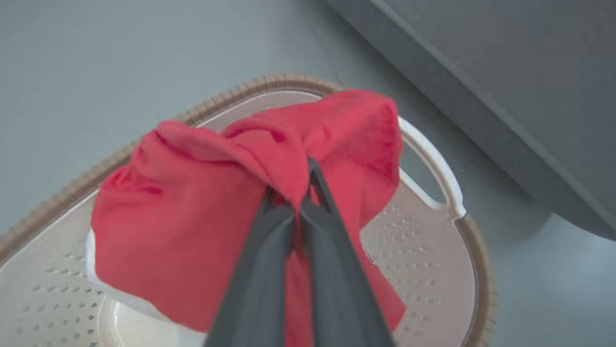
For pixel (x=132, y=86) versus the basket at (x=279, y=82), the deeper object is pixel (x=132, y=86).
The direct distance between the basket at (x=279, y=82) and pixel (x=403, y=209) works out to 141 mm.
Judging by eye, pixel (x=403, y=209) is 249 mm from the camera.
Of pixel (x=109, y=317) and pixel (x=571, y=345), the camera is farther from pixel (x=571, y=345).
Looking through the camera, pixel (x=376, y=62) is about 446 mm away.
